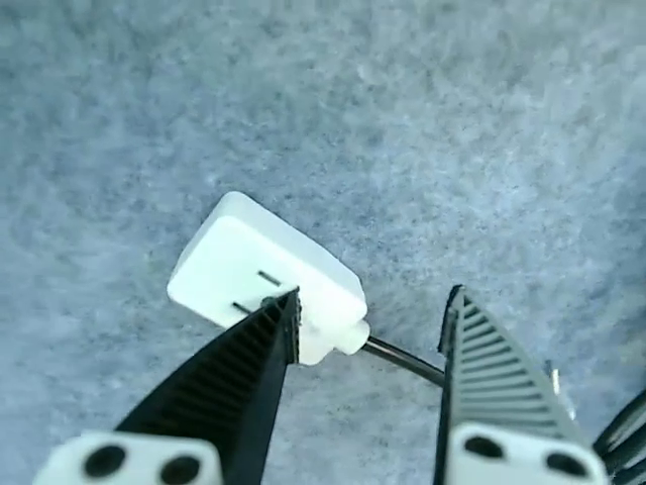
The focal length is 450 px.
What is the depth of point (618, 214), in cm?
12.1
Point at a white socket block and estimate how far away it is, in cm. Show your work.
Location: (245, 258)
Edges: (193, 237), (359, 349)
Apparent size = √((359 − 193)² + (349 − 237)²) = 200 px
Real size ≈ 5.8 cm
Depth = focal length × real size ÷ apparent size = 450 × 5.8 ÷ 200 = 13.1 cm
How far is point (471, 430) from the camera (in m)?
0.079
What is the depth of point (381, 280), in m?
0.131
